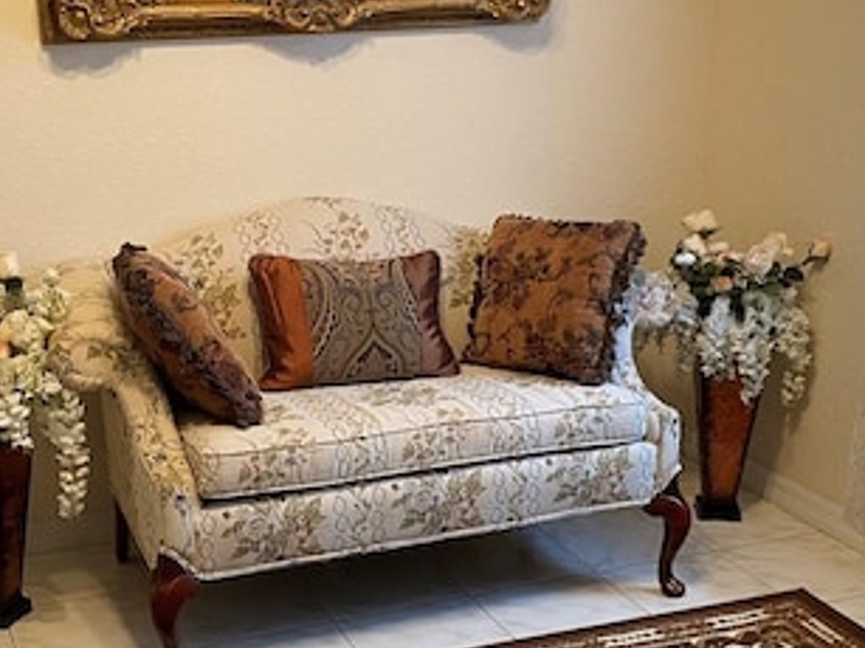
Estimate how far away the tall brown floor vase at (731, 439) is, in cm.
369.3
